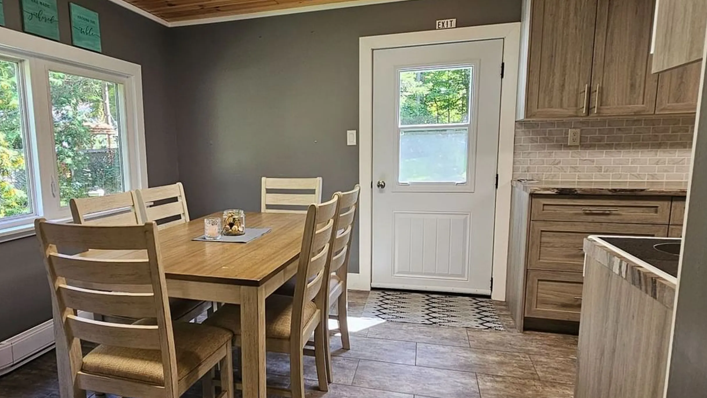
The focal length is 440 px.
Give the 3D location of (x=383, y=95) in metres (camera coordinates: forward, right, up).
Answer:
(3.54, 0.19, 0.80)

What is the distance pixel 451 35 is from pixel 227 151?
1989 millimetres

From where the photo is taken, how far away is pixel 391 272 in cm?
372

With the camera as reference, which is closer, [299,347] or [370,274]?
[299,347]

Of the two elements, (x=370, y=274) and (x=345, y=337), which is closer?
(x=345, y=337)

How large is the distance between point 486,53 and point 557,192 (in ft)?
3.84

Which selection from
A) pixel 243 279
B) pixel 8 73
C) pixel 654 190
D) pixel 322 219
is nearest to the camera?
pixel 243 279

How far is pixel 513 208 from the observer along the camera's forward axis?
340 cm

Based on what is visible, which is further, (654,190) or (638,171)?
(638,171)

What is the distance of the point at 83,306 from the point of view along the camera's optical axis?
4.01 ft

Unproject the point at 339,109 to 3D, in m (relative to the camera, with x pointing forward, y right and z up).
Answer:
(3.59, -0.15, 0.72)

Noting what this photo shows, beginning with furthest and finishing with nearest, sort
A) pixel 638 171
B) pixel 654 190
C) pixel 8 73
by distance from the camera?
pixel 638 171 > pixel 654 190 > pixel 8 73

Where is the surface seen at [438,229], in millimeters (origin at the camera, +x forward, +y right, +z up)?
(3616, 622, -240)

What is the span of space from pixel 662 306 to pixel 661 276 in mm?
56

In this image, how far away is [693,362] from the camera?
0.75 metres

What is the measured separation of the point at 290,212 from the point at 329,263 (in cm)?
94

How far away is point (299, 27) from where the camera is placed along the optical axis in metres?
3.56

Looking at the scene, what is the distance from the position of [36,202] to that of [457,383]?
257cm

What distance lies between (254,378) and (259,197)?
8.16ft

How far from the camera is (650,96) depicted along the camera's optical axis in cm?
304

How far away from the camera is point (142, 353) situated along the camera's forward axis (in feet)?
4.54

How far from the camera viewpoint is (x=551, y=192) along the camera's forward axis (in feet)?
9.43

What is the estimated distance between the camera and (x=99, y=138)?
9.64 ft
